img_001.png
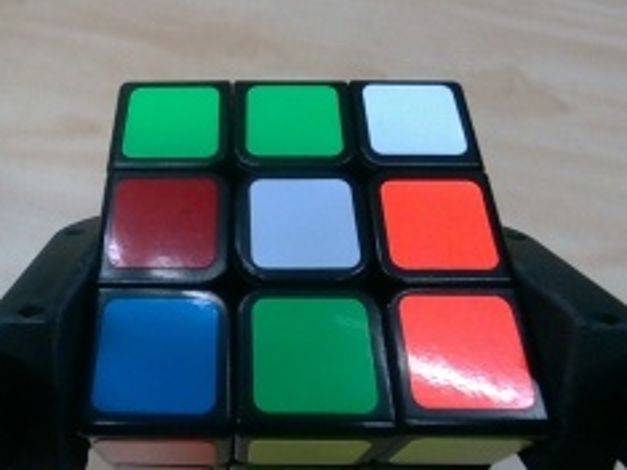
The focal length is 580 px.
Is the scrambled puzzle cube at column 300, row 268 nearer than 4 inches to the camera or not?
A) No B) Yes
B
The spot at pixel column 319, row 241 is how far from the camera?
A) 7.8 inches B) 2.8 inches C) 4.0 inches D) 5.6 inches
B
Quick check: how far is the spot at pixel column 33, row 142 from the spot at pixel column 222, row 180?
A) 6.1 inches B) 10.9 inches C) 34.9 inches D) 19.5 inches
A
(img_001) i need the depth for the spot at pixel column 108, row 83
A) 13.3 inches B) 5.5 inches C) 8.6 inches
C
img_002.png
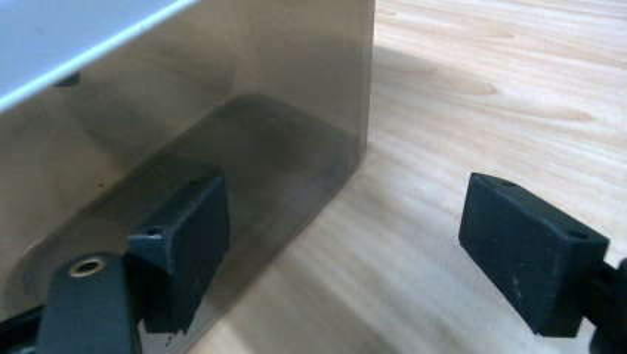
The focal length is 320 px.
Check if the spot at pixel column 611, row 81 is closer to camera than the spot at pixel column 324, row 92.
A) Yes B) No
B
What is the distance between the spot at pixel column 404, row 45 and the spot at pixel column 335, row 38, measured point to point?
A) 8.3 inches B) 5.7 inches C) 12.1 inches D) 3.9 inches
B
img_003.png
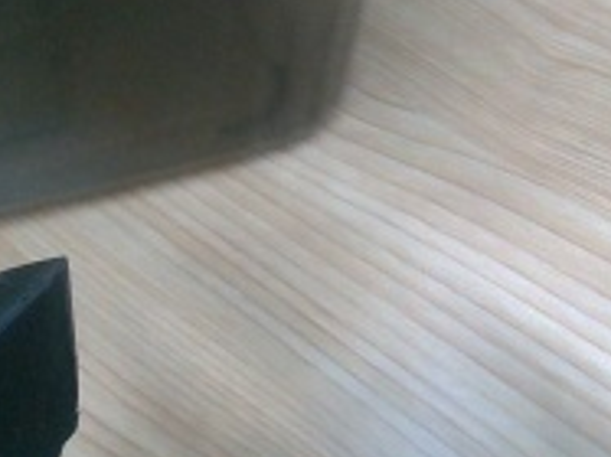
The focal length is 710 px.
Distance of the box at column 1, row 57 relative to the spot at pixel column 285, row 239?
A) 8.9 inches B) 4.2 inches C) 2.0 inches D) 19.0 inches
B
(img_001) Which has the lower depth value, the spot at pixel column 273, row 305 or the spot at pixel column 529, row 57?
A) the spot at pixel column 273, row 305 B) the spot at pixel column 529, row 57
A
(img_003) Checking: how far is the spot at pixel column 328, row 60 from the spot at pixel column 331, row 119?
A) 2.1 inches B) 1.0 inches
B
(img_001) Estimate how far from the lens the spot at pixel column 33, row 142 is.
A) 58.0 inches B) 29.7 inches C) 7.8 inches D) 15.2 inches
C
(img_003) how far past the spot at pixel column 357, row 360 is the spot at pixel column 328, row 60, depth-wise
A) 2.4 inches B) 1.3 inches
A
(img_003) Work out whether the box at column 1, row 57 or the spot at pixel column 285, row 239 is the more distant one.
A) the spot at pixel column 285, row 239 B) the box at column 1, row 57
B
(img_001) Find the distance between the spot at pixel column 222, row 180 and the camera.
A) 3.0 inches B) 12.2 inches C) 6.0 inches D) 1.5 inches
A
